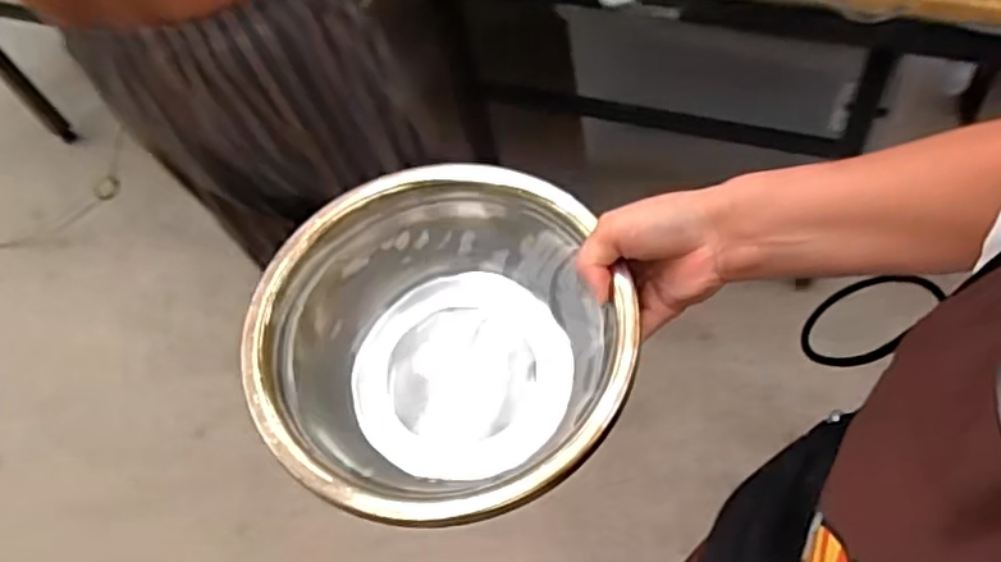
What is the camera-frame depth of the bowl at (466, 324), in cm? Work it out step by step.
Edge pixels: (240, 344), (642, 344)
Real size parallel to the image plane ~ 25.2 cm
Apparent size = 642 - 240 = 402 px
Focal length ~ 770 px
Distance from the camera = focal length * real size / apparent size = 770 * 25.2 / 402 = 48.3 cm
